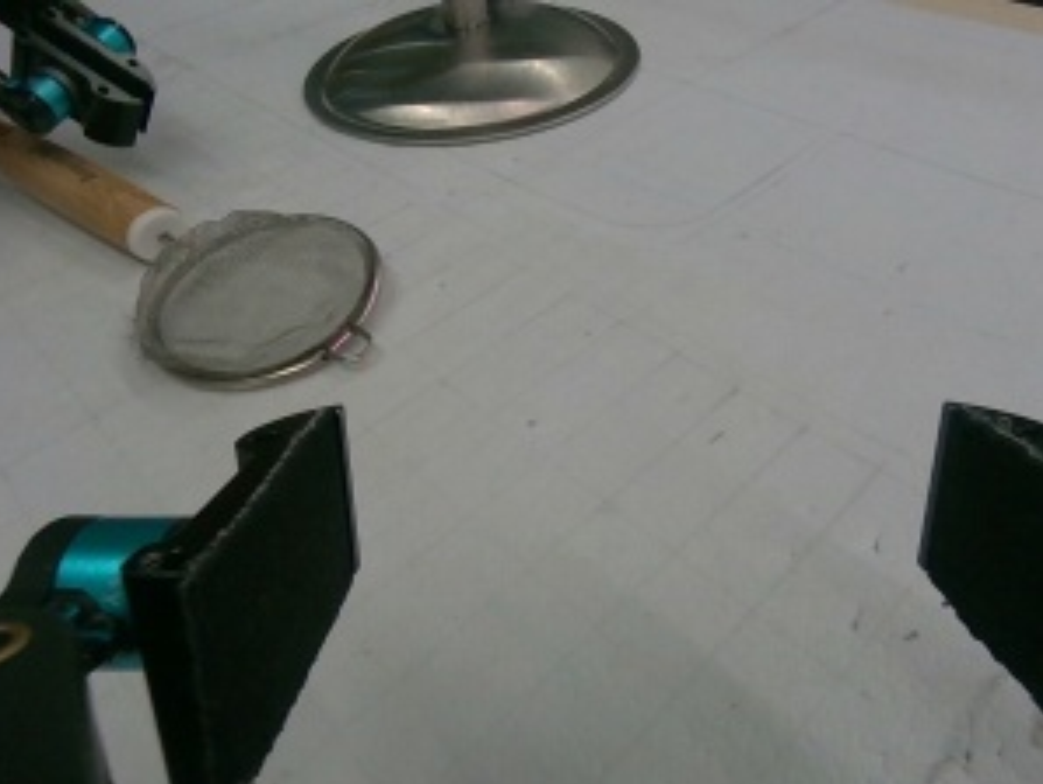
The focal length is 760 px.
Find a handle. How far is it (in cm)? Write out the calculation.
Pixel: (78, 187)
Opposite edges: (57, 209), (86, 157)
Span in the image = √((86 − 57)² + (209 − 157)²) = 60 px
Actual span ≈ 2.1 cm
Distance from the camera = focal length × actual span / span in the image = 760 × 2.1 / 60 = 26.6 cm
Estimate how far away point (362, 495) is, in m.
0.174
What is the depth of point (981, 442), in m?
0.090
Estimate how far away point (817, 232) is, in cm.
23.3
